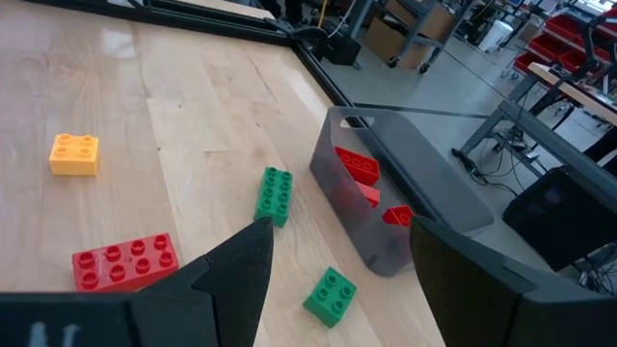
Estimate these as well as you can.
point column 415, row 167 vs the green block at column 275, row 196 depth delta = 0.098 m.
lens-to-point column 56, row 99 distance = 0.323 m.
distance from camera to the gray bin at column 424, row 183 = 0.406 m.
